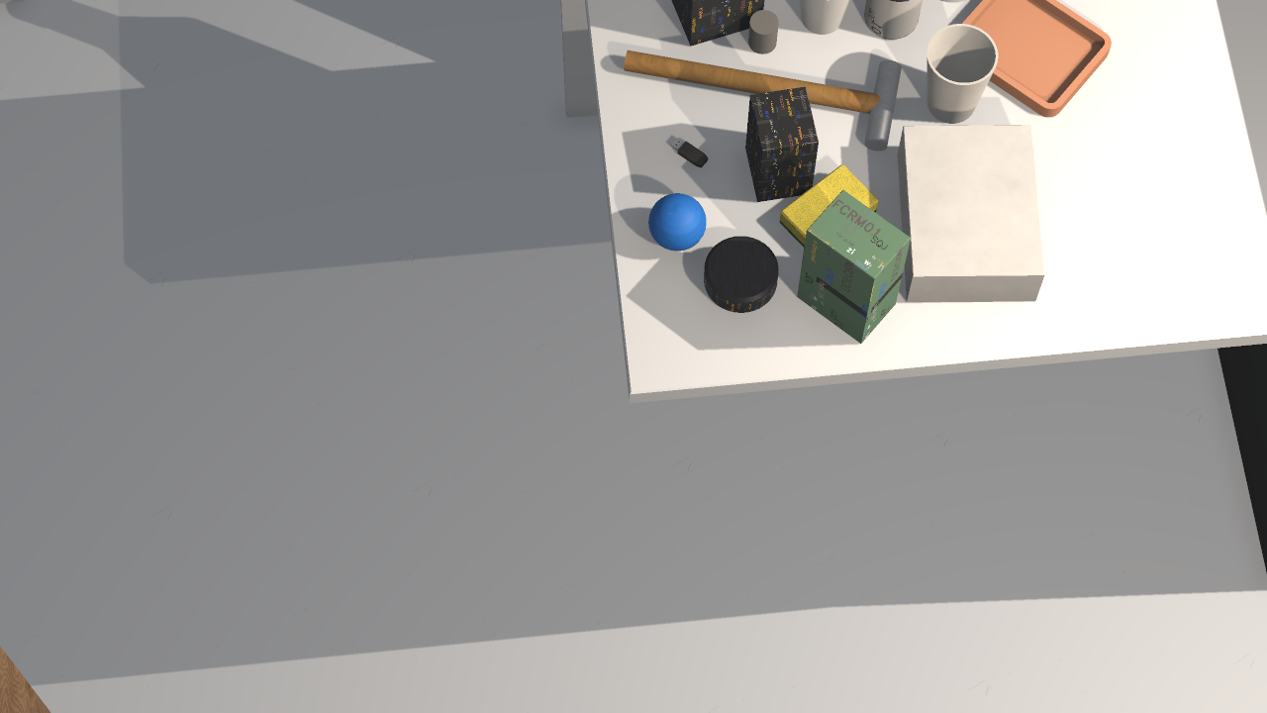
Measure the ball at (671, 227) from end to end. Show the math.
Physical size ≈ 6.4 cm
Edges: (657, 242), (697, 202)
Size in the image = √((697 − 657)² + (242 − 202)²) = 57 px
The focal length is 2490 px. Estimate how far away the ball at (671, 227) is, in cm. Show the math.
Depth = focal length × physical size ÷ size in the image = 2490 × 6.4 ÷ 57 = 279.6 cm
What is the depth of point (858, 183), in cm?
288.9
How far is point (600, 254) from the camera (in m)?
3.936
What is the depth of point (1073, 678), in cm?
365.2
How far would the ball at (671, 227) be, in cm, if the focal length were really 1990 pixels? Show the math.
Depth = focal length × physical size ÷ size in the image = 1990 × 6.4 ÷ 57 = 223.4 cm
